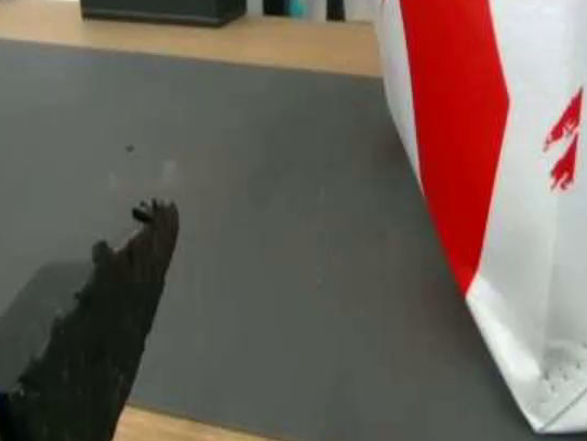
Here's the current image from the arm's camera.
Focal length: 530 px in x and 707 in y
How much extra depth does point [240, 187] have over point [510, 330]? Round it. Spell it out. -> Sixteen centimetres
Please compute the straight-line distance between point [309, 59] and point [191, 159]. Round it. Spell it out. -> Twenty-six centimetres
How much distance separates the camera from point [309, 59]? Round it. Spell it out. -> Sixty-one centimetres
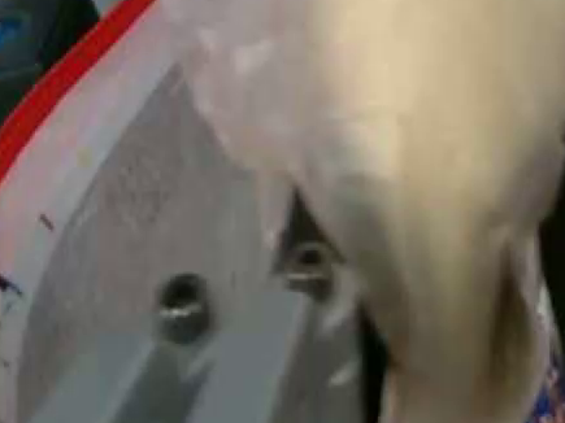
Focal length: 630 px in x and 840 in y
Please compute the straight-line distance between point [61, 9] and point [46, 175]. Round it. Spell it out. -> Fifty-five centimetres
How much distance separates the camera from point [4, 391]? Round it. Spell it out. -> Nineteen centimetres
